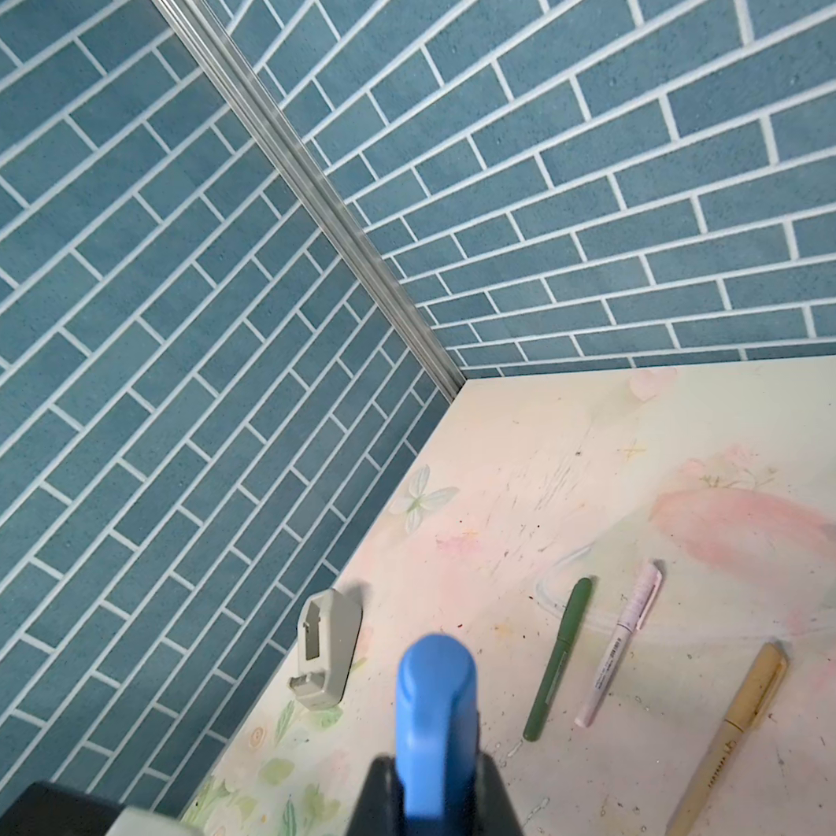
A time-of-flight sensor at the camera times light round trips. Which gives the shorter round trip: the pink-white pen seen at (630,622) or the blue pen cap seen at (437,671)?

the blue pen cap

To crop the blue pen cap seen at (437,671) out of this picture while leaving the tan pen seen at (752,697) in, which edge, left or right, should the crop come from?

left

Suppose the blue pen cap seen at (437,671) leans over sideways onto the green pen seen at (573,615). Which side of the blue pen cap seen at (437,671) should be propped, right or left, camera's view?

right

If an outpainting tool extended the scene outward past the tan pen seen at (752,697), away from the green pen seen at (573,615), which border would grow, left or right?

right

